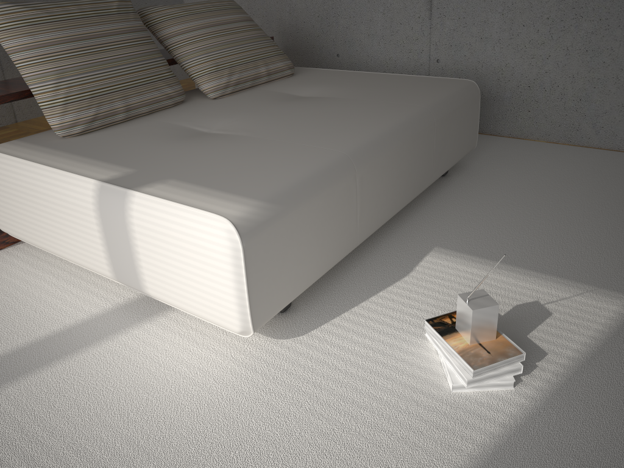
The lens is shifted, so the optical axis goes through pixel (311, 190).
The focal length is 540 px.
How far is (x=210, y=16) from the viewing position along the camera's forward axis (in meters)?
3.25

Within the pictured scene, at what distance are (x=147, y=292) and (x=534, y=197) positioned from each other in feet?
6.61

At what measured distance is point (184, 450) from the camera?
1467 mm

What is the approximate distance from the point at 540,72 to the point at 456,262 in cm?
187

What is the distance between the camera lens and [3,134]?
458cm

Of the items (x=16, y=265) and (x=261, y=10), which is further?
(x=261, y=10)

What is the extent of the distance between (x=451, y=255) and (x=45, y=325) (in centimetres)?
166

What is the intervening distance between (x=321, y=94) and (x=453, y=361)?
1.82 metres

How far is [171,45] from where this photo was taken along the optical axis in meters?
3.08

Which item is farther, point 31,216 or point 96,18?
point 96,18

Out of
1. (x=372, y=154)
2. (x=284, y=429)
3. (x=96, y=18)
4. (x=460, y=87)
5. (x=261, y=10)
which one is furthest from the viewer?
(x=261, y=10)

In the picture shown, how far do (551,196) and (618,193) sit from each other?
350mm

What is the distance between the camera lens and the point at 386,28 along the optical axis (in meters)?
4.05

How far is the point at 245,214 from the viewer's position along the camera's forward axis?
5.41 ft

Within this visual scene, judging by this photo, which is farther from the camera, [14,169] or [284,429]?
[14,169]

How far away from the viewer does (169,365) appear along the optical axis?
179 cm

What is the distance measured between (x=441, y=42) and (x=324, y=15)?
101 cm

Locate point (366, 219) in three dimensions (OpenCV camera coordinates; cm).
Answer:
(23, 12, 225)

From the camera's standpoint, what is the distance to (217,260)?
1652 millimetres

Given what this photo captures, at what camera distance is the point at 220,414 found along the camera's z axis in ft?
5.18

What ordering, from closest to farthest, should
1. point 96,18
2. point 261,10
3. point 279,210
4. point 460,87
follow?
point 279,210, point 96,18, point 460,87, point 261,10

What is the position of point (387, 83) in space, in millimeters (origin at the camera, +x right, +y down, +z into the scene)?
(449, -643, 3217)

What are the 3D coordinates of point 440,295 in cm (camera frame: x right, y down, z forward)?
(50, 40, 207)
